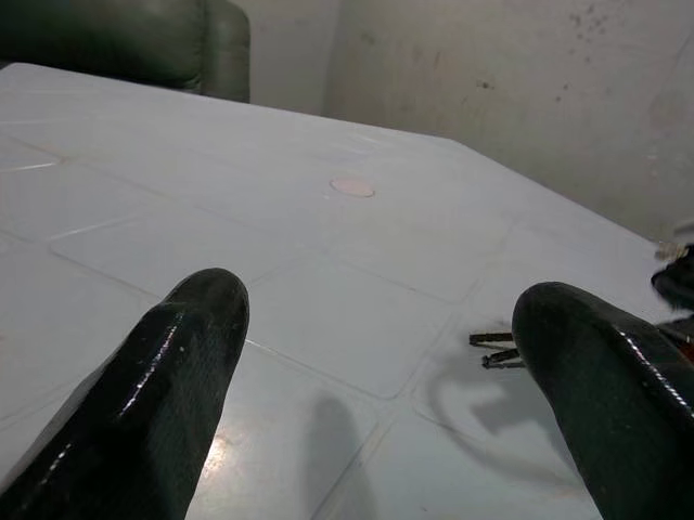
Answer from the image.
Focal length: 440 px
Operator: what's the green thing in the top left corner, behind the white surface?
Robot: It looks like part of a green padded seat or sofa with a leather-like cover.
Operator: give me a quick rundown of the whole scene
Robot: Two dark gripper fingers reach over a white tiled surface with a small pale pink round piece lying on it. Some dark thin prongs poke out by the right finger, and more dark items are partly visible at the right edge. Behind are a green padded piece of furniture and a stained pale wall.
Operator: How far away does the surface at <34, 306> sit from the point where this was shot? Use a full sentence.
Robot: The camera is separated from the surface at <34, 306> by 0.212 m.
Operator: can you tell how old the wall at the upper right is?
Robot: No, the photo shows marks and stains on the wall but I can't tell its age from that.
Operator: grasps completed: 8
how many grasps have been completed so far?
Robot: 8 grasps have been completed.
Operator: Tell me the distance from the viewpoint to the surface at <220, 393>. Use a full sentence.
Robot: Relative to the camera, the surface at <220, 393> sits at a depth of 0.084 m.
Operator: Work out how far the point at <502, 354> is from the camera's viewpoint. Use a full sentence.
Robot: Measured from the camera, the point at <502, 354> is 0.254 m away.
